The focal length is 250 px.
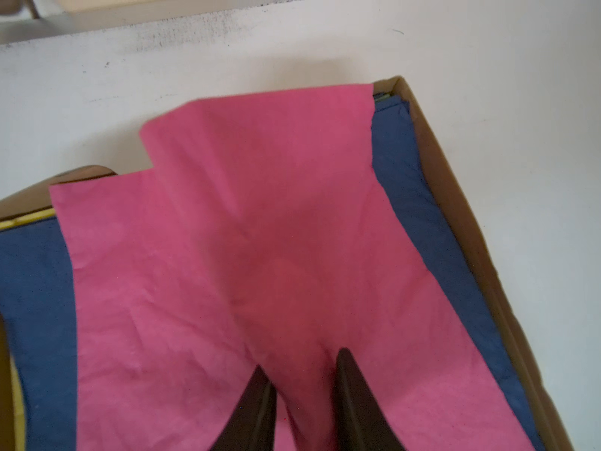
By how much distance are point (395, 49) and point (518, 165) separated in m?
0.123

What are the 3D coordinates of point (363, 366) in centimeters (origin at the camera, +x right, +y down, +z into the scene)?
(2.8, 5.8, 11.1)

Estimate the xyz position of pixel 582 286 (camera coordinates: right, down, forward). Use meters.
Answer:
(0.189, 0.039, 0.166)

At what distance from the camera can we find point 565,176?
0.592 ft

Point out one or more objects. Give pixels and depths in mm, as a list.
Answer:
- blue napkin [35,292]: 105 mm

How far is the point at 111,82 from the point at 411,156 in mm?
214

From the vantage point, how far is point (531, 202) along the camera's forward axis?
17.6 centimetres

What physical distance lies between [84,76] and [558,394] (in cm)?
37.5

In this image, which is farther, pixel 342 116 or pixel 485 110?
pixel 485 110

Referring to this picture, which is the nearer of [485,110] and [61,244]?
[61,244]

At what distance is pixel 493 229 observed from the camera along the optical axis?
17.2cm

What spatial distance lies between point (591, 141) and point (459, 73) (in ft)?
0.359

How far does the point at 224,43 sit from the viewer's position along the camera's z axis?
0.635ft

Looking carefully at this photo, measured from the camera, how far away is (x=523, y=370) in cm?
10.9

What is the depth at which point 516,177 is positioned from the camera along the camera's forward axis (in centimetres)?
17.9

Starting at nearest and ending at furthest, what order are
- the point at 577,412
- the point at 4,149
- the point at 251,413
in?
the point at 251,413
the point at 577,412
the point at 4,149

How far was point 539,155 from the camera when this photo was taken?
183 millimetres

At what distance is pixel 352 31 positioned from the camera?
19.7cm
